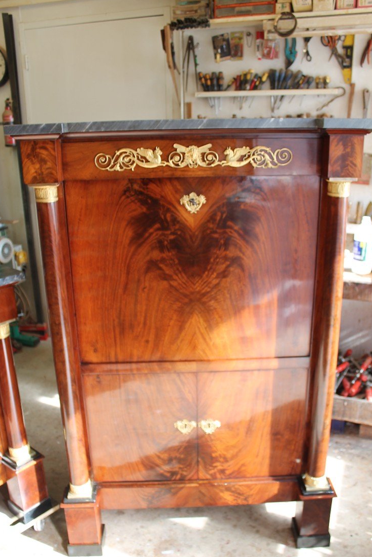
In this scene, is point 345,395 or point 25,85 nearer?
point 345,395

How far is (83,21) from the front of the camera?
2.88 m

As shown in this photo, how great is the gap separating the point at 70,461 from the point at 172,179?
98cm

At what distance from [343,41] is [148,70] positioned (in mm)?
1060

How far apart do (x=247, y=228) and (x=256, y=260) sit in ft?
0.33

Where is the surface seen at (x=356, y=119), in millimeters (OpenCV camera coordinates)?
(457, -428, 1317)

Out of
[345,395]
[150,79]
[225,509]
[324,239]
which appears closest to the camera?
[324,239]

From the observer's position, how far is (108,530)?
1.81 metres

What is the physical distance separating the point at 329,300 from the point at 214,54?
1.70 meters

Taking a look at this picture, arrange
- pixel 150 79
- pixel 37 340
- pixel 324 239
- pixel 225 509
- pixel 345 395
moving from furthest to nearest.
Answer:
pixel 37 340
pixel 150 79
pixel 345 395
pixel 225 509
pixel 324 239

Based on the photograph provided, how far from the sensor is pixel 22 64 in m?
3.11

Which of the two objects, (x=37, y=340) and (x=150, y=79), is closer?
(x=150, y=79)

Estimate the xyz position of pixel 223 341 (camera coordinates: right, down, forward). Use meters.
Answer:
(0.12, 0.20, 1.56)

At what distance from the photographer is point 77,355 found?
1.57 m

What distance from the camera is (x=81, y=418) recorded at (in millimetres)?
1607

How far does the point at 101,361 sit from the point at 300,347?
2.12 ft

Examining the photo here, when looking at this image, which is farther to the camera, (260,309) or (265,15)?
(265,15)

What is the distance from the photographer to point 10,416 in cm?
169

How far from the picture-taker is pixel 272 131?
135 centimetres

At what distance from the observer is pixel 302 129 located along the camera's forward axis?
1.35 metres

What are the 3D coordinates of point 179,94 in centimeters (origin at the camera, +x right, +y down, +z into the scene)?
(-3, -101, 271)

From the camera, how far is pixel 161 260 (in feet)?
4.85

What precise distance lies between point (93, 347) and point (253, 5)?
5.84 ft
